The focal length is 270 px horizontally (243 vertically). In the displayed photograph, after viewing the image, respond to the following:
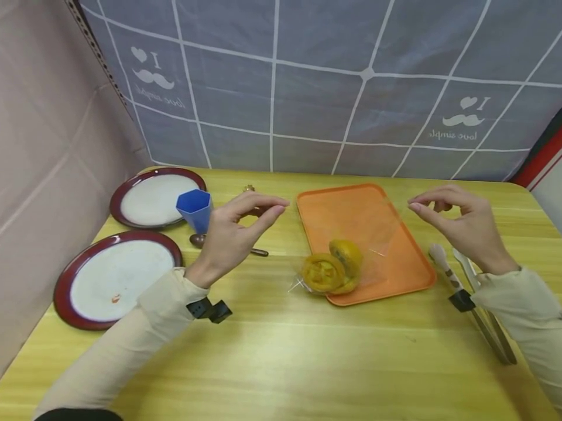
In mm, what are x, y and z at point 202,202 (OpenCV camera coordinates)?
(-146, -16, 528)

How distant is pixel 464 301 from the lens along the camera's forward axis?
340 mm

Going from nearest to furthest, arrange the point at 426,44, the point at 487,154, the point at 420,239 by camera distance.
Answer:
the point at 426,44 → the point at 420,239 → the point at 487,154

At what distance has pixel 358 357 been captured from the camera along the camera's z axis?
0.413 m

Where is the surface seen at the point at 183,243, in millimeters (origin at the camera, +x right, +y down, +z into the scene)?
(-187, 70, 547)

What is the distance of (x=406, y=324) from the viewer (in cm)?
44.5

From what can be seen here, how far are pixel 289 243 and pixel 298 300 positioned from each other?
13.1cm

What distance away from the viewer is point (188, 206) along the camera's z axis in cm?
52.4

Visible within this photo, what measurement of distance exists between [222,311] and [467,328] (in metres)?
0.404

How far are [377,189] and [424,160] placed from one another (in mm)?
136

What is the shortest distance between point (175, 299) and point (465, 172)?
71.0 cm

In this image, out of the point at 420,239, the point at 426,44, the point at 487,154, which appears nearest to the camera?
the point at 426,44

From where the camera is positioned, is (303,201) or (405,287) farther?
(303,201)

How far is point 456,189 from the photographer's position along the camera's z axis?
1.099 feet

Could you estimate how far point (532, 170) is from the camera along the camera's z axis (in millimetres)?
645

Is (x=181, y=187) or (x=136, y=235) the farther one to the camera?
(x=181, y=187)

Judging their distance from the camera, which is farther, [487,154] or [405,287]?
[487,154]

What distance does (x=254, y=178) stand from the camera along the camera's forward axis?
2.313 feet

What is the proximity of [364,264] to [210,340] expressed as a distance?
30.2 cm

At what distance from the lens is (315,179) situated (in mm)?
690

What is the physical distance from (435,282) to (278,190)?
403 mm

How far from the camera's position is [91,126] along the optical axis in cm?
62.8

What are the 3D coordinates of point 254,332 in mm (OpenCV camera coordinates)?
(-43, 221, 450)
